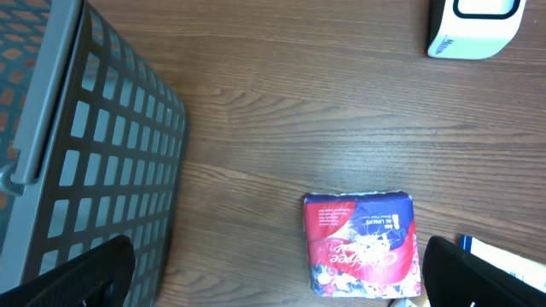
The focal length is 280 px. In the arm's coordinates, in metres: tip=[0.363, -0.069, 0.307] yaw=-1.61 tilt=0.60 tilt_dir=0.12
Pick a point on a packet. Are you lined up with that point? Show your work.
Packet: at (363, 254)
Spot straight below the gripper: (295, 206)
Gap right in the image: about 0.083 m
Gap up in the image: about -0.053 m
Image right, in the arm's axes = (cos(yaw), sin(yaw)) = (cos(-1.61), sin(-1.61)) = (-0.039, -0.999)
Image up, in the arm's axes = (-sin(yaw), cos(yaw)) = (0.999, -0.039)
Move = gap right * image right + gap up * image up = 0.083 * (-0.039, -0.999) + (-0.053) * (0.999, -0.039) = (-0.056, -0.081) m
New position = tip + move = (0.363, -0.069) + (-0.056, -0.081) = (0.307, -0.150) m
Distance to move = sqrt((-0.056)^2 + (-0.081)^2) = 0.098 m
Lined up (within 0.02 m)? 0.098 >= 0.02, so no
